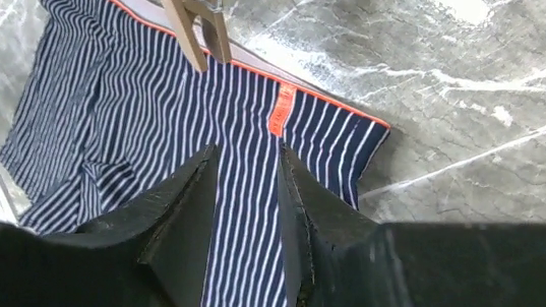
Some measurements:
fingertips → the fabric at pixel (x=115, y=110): 19 cm
